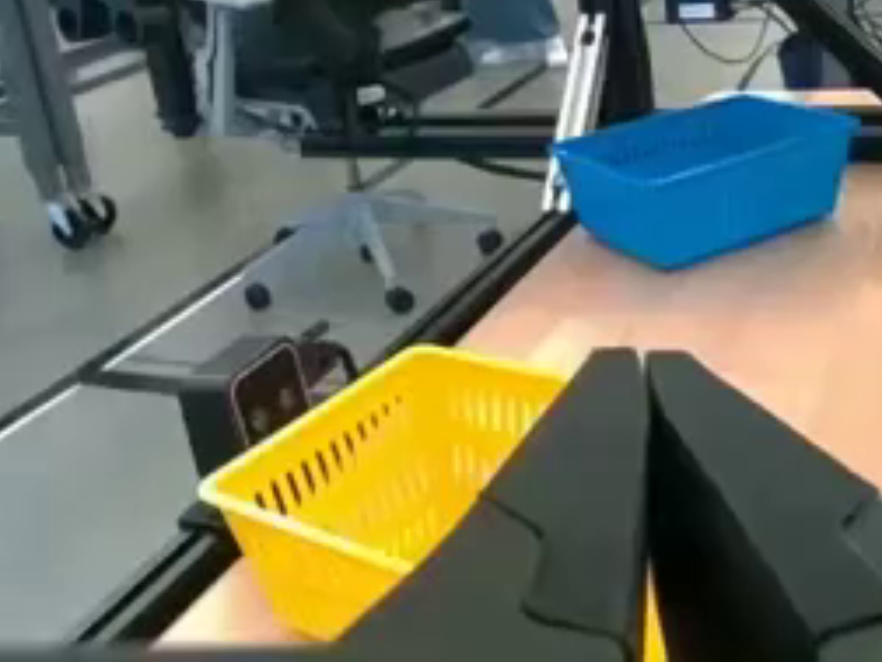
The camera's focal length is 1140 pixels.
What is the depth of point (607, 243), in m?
0.680
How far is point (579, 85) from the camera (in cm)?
80.8
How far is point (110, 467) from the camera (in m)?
2.590
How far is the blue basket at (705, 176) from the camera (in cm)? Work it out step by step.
Actual span ~ 16.5 cm
Edges: (579, 215), (849, 141)
Apparent span = sqrt((849 - 579)**2 + (215 - 141)**2) = 280 px
Depth = focal length * actual span / apparent span = 1140 * 16.5 / 280 = 67.2 cm
